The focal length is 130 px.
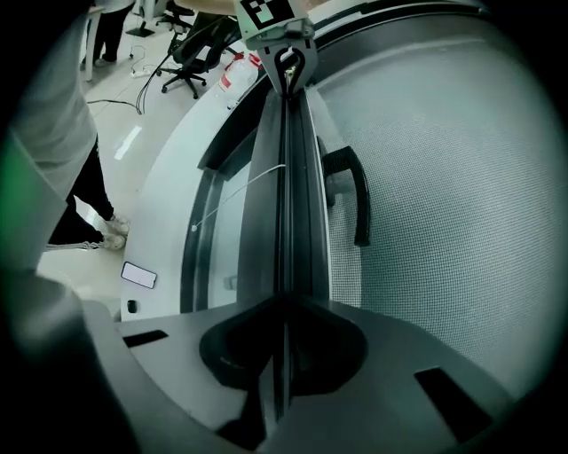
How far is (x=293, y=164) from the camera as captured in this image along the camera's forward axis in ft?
0.502

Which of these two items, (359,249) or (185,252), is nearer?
(359,249)

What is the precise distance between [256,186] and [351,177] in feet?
0.414

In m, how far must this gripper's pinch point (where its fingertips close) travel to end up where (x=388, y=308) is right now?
0.127

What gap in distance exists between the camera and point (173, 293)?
19.76 inches

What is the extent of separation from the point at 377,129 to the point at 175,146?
94.4 centimetres

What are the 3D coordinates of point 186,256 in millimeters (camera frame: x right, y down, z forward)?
(-500, 140, 572)

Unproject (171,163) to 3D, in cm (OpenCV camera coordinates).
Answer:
(-63.5, -36.1, 56.1)

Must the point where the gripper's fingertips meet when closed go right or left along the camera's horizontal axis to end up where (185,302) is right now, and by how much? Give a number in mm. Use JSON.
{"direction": "left", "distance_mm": 492}

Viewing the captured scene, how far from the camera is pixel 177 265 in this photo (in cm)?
54.2

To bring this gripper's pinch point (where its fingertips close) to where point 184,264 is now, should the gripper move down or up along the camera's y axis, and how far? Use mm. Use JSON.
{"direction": "down", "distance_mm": 125}

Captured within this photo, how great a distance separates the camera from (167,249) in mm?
521

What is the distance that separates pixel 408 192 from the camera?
4.83 inches

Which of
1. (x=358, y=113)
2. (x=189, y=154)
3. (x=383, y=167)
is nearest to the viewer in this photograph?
(x=383, y=167)

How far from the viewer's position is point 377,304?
0.122 m

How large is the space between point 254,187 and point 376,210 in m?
0.158

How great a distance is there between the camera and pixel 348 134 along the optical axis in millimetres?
179

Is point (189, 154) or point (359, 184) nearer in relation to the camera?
point (359, 184)

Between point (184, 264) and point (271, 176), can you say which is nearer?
point (271, 176)

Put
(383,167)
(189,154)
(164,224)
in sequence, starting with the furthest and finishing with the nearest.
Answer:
1. (189,154)
2. (164,224)
3. (383,167)

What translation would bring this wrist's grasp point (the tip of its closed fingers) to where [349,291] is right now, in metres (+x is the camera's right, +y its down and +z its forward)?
(0.078, 0.018, 0.029)

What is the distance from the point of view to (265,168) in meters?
0.172

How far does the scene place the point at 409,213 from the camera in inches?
4.68

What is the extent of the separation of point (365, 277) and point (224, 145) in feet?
2.415

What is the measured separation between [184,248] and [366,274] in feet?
2.478

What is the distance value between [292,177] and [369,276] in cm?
14.1

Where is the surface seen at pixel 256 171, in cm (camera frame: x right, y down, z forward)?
(-4.4, -8.5, 18.7)
